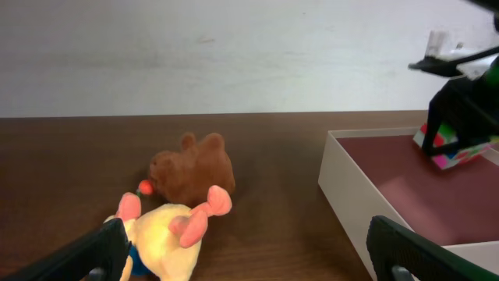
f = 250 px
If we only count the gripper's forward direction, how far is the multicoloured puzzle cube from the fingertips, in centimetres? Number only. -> 20.0
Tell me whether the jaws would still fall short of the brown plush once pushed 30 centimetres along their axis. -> no
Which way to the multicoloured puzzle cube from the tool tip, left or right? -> right
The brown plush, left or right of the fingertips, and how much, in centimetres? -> 7.9 left
